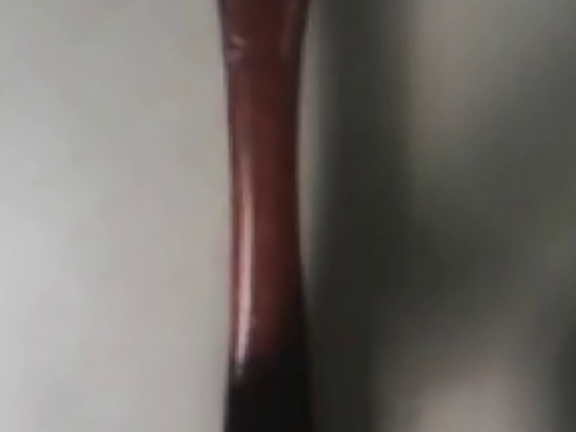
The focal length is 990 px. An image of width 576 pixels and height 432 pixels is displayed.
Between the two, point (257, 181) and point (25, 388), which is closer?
point (257, 181)

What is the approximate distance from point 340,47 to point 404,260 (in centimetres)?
2.8

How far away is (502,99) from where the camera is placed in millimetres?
116

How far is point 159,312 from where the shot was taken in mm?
132

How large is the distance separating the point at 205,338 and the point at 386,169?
0.034 m

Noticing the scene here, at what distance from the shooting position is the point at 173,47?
0.391ft

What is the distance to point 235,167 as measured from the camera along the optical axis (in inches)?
4.40

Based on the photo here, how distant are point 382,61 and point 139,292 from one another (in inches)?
1.75

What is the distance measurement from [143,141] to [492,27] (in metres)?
0.044

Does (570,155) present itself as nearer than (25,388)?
Yes

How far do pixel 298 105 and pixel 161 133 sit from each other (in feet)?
0.071

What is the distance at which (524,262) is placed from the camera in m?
0.123

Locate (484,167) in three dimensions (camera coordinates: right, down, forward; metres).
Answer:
(0.024, -0.006, 0.119)

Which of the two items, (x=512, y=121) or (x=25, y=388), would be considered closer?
(x=512, y=121)

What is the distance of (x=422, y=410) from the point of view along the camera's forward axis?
0.133 metres

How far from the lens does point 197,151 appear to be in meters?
0.124

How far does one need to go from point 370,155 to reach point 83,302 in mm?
44

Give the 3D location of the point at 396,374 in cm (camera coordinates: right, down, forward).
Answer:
(1.5, 2.1, 13.1)

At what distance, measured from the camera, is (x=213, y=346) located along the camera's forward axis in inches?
5.25

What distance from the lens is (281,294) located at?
0.379 feet

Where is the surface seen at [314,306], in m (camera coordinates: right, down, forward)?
(0.003, 0.012, 0.129)
